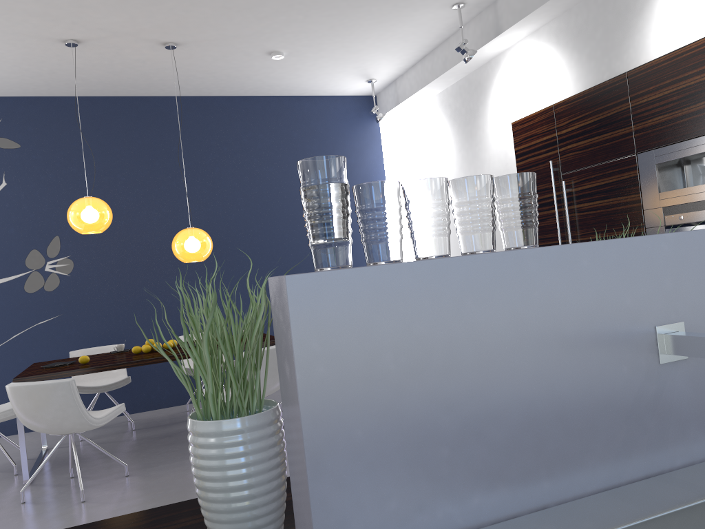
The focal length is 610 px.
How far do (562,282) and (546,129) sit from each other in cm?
467

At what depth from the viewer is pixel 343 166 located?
2.82 ft

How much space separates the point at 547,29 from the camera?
521 centimetres

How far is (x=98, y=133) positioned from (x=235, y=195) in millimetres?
1611

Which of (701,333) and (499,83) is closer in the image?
(701,333)

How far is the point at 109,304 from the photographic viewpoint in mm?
6638

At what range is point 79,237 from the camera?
21.5ft

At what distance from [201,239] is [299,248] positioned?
2167 mm

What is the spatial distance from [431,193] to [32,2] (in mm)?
4693

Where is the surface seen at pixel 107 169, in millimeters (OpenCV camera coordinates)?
(-2691, -1045, 6693)

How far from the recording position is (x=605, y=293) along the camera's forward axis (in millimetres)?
981

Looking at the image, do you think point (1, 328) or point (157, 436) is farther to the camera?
point (1, 328)

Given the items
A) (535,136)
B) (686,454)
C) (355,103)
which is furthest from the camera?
(355,103)

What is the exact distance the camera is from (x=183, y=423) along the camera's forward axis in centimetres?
590

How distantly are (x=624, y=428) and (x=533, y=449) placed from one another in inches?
7.0

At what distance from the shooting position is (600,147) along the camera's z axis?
15.4 feet

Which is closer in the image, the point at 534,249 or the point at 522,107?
the point at 534,249

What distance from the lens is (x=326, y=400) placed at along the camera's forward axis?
809mm

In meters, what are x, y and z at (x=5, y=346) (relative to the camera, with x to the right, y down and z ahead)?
(-3.57, 0.84, 6.27)

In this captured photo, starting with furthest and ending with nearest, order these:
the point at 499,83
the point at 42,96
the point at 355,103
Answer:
the point at 355,103 → the point at 42,96 → the point at 499,83

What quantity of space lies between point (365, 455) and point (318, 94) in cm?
713

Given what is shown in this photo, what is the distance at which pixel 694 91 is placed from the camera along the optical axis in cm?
391

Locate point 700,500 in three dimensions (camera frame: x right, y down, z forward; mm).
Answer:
(508, 345, 892)
